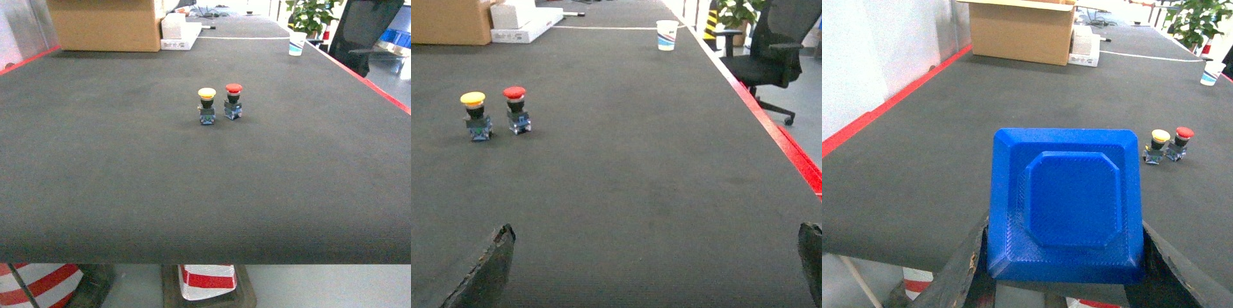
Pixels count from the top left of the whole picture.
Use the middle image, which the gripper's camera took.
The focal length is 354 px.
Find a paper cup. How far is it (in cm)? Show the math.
Pixel: (666, 34)
Edges: (667, 20), (667, 51)
Size in pixels = 51 - 20 = 31 px
Physical size: about 9.7 cm
Distance from the camera = focal length * physical size / size in pixels = 354 * 9.7 / 31 = 110.8 cm
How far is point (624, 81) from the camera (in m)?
0.922
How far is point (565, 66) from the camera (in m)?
1.024
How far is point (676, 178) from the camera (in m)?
0.526
